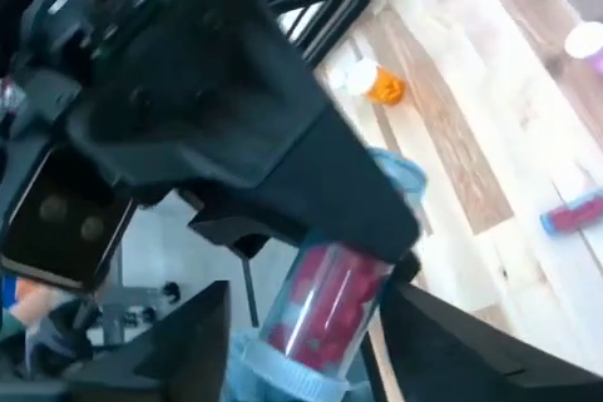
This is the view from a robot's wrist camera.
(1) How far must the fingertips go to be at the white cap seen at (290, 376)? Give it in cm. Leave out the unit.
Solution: 2.4
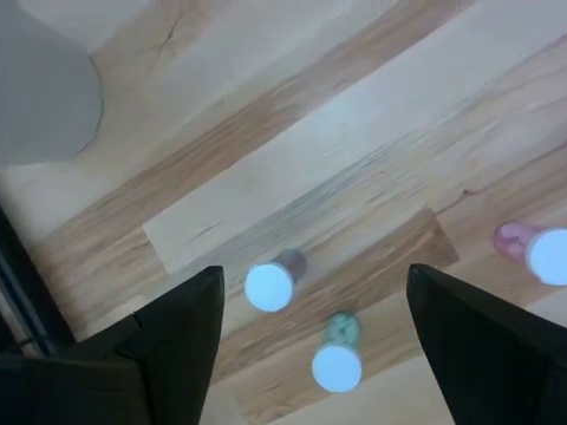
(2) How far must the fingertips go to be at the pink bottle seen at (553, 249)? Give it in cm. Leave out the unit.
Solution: 13.3
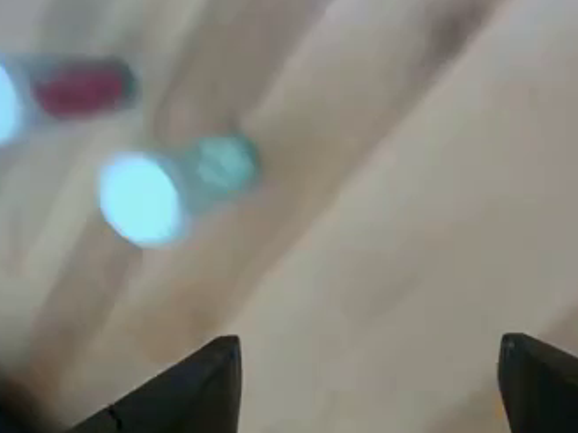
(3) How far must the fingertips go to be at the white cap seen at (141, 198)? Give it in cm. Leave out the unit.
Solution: 8.6
